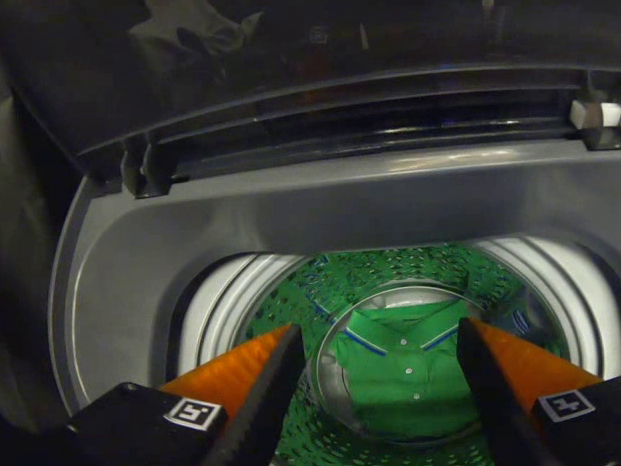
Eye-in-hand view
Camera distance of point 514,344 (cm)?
10.8 centimeters
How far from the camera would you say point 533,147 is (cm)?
9.4 centimeters
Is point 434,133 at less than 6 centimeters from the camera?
No
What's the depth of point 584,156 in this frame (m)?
0.084 meters
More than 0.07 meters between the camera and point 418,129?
Yes
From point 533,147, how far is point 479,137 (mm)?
22 millimeters
